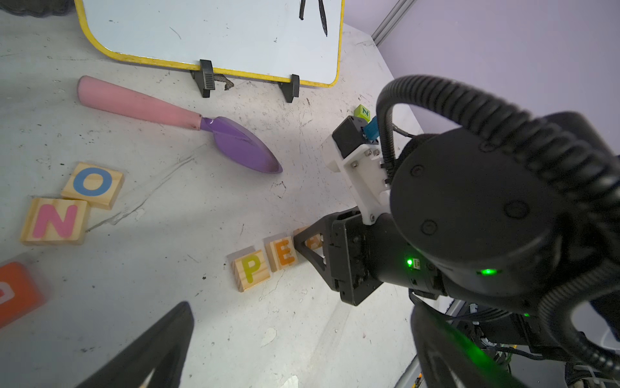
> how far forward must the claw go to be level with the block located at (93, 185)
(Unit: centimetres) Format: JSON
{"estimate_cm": 9.8}
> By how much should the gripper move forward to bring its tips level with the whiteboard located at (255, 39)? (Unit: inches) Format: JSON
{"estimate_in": 11.6}
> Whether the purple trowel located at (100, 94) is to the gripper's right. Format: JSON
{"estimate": false}
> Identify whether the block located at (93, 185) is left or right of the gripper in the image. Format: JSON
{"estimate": "left"}
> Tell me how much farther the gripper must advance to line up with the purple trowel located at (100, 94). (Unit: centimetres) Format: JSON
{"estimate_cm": 15.4}
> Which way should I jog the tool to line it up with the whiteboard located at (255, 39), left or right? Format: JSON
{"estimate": "left"}
